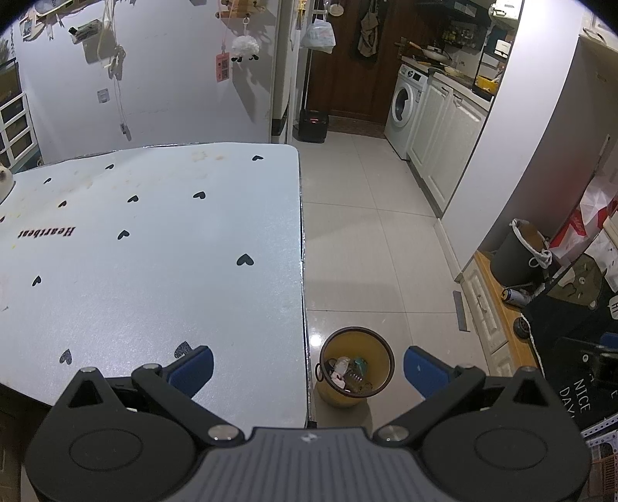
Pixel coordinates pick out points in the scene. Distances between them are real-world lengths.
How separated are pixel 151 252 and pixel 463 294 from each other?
151.6 cm

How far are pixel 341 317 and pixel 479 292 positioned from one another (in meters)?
0.73

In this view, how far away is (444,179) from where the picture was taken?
65.15 inches

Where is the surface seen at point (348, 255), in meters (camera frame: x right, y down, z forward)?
(0.215, -0.144, 1.524)

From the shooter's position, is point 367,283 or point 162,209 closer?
point 162,209

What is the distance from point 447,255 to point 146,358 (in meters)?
1.66

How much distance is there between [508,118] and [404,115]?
1.34m

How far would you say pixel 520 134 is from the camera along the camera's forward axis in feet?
2.94

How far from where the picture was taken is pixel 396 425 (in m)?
0.06

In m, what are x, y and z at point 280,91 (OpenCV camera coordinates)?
(-0.094, -0.660, 0.834)

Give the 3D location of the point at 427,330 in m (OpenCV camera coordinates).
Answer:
(0.569, 0.231, 1.284)

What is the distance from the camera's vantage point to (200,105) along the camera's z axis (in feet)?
2.70

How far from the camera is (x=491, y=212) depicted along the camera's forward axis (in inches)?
46.36

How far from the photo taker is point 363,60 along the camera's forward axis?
220.9cm

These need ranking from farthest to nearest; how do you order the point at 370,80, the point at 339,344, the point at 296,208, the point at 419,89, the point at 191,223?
1. the point at 370,80
2. the point at 419,89
3. the point at 339,344
4. the point at 296,208
5. the point at 191,223

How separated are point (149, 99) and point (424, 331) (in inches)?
60.00

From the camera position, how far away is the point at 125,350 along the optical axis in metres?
0.33

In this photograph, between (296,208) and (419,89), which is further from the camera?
(419,89)

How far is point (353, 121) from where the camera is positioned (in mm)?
2734

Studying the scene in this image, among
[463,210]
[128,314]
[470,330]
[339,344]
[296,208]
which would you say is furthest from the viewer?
[463,210]

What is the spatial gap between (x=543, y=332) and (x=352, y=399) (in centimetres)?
86.1

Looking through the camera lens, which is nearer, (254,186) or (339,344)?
(254,186)

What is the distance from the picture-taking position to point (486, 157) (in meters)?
1.19
